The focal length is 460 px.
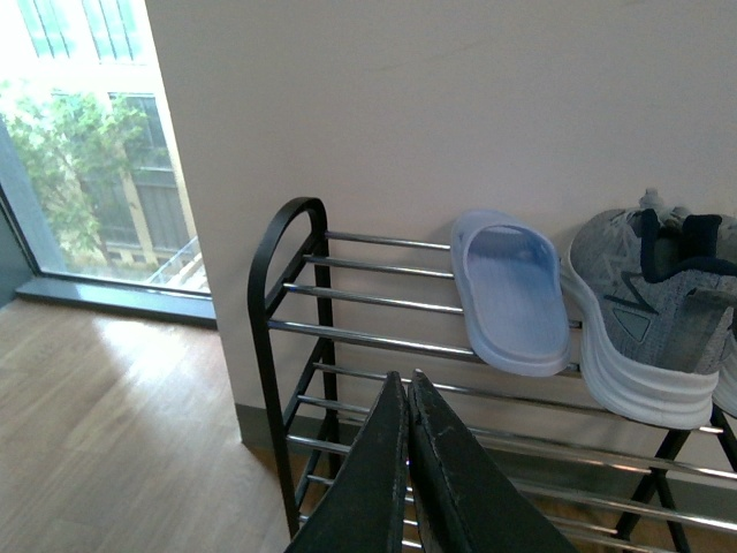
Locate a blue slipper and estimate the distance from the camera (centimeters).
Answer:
(511, 295), 40.7 centimeters

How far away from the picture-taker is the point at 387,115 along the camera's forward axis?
0.49 meters

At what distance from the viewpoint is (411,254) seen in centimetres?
56.1

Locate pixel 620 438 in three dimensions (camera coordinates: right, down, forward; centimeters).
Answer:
(37.2, 23.1, 67.3)

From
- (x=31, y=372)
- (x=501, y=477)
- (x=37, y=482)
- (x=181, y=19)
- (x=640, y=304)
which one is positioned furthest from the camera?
(x=31, y=372)

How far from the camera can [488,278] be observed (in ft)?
1.41

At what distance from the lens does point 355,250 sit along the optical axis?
0.58 m

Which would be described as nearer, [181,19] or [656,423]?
[656,423]

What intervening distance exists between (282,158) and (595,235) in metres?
0.35

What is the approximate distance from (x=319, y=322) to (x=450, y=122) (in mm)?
302

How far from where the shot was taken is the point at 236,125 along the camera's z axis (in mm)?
535

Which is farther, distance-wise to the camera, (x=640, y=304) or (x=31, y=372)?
(x=31, y=372)

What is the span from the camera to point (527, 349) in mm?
343

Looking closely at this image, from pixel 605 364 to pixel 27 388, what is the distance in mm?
1270

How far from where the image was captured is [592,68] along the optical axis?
424 mm

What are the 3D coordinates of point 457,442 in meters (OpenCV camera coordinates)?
(0.015, 0.027, 0.075)

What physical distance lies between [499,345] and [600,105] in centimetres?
26.7

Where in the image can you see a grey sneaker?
(645, 310)

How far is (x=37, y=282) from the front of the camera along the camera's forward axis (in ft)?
4.73
